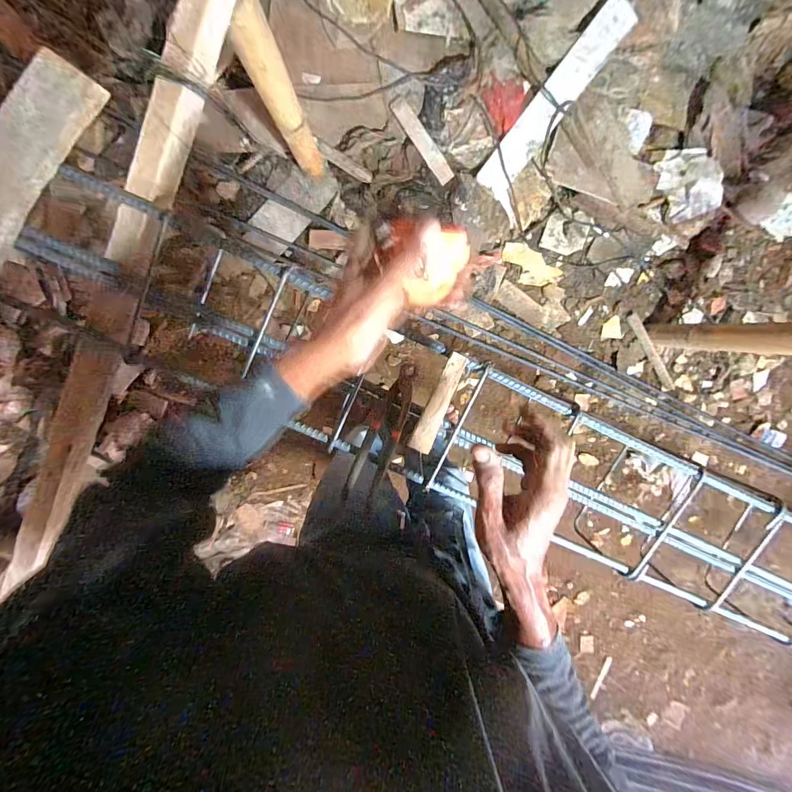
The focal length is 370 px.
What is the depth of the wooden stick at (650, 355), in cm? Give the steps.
Edges: (629, 313), (672, 391)
Actual size across the view ≈ 32.0 cm
Apparent size = √((672 - 629)² + (391 - 313)²) = 89 px
Distance from the camera = focal length · actual size / apparent size = 370 · 32.0 / 89 = 133.0 cm
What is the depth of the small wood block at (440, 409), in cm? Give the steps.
Edges: (462, 355), (416, 451)
Actual size across the view ≈ 14.7 cm
Apparent size = √((462 - 416)² + (451 - 355)²) = 106 px
Distance from the camera = focal length · actual size / apparent size = 370 · 14.7 / 106 = 51.3 cm
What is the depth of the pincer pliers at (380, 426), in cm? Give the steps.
Edges: (404, 363), (345, 499)
Actual size across the view ≈ 21.0 cm
Apparent size = √((404 - 345)² + (499 - 363)²) = 148 px
Distance from the camera = focal length · actual size / apparent size = 370 · 21.0 / 148 = 52.5 cm
